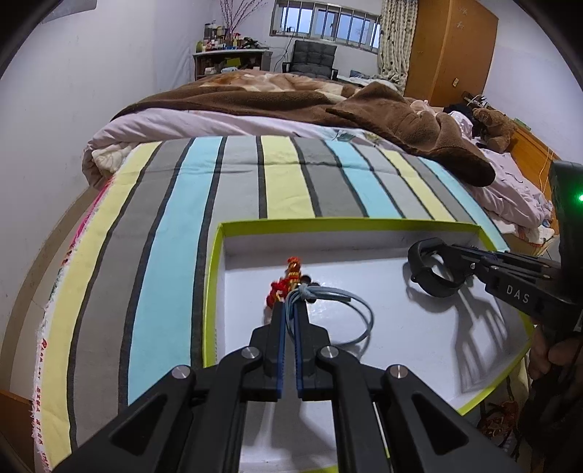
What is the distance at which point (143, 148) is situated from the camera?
0.876 feet

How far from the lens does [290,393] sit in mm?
108

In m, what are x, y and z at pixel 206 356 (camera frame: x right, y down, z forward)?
(-0.038, 0.050, 0.091)

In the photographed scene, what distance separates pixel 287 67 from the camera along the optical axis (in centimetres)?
177.2

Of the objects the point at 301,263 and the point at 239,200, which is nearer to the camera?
the point at 301,263

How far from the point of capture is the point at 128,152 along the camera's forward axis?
1.319 ft

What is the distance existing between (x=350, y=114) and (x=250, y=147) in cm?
39.5

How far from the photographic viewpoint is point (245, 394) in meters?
0.063

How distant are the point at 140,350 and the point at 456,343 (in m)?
0.232

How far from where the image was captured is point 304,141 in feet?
1.018

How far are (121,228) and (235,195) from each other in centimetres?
12.1

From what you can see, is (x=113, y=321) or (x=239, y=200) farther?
(x=239, y=200)

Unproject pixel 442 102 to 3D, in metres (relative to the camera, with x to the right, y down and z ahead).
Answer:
(1.336, -1.291, 1.269)

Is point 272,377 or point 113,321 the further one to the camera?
point 113,321

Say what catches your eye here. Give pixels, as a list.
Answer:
- grey cord bracelet (361, 309)

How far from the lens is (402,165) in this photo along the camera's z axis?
32.0cm

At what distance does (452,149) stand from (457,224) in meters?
0.395

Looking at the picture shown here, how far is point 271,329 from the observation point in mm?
93
